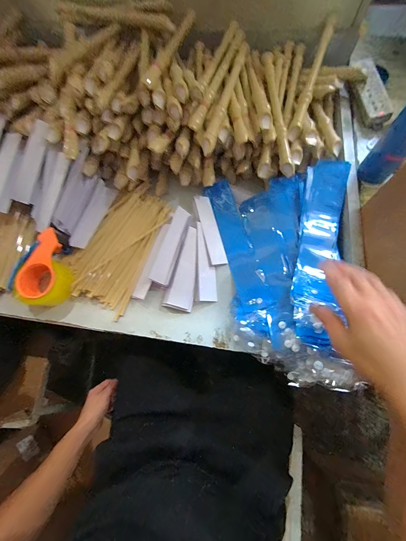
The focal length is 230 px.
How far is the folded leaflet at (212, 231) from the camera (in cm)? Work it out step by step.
Endpoints: (200, 195), (220, 265)
Physical span ≈ 17.7 cm
Apparent span = √((220 − 200)² + (265 − 195)²) = 73 px
Distance from the camera = focal length × physical span / apparent span = 230 × 17.7 / 73 = 55.8 cm
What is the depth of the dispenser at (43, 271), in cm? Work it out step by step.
Endpoints: (48, 227), (48, 306)
Physical span ≈ 17.7 cm
Apparent span = 306 − 227 = 79 px
Distance from the camera = focal length × physical span / apparent span = 230 × 17.7 / 79 = 51.5 cm
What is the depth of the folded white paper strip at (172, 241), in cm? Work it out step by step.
Endpoints: (182, 208), (157, 283)
Physical span ≈ 18.2 cm
Apparent span = √((182 − 157)² + (283 − 208)²) = 79 px
Distance from the camera = focal length × physical span / apparent span = 230 × 18.2 / 79 = 53.0 cm
